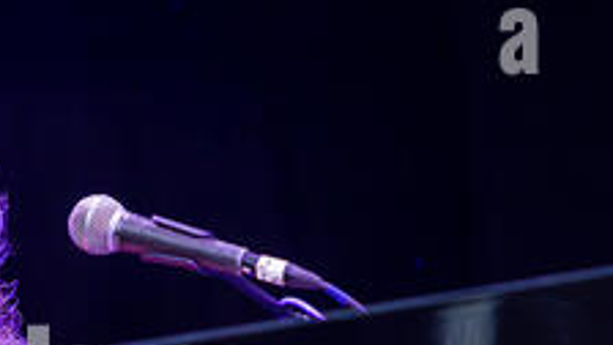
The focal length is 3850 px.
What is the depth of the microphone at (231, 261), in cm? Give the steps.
Edge pixels: (73, 205), (363, 309)
True size parallel to the image plane ≈ 24.1 cm
Apparent size = sqrt((363 - 73)^2 + (309 - 205)^2) = 308 px
Depth = focal length * true size / apparent size = 3850 * 24.1 / 308 = 301.2 cm
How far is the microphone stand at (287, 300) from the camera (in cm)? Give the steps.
Edge pixels: (207, 273), (363, 308)
True size parallel to the image plane ≈ 12.6 cm
Apparent size = sqrt((363 - 207)^2 + (308 - 273)^2) = 160 px
Depth = focal length * true size / apparent size = 3850 * 12.6 / 160 = 303.2 cm
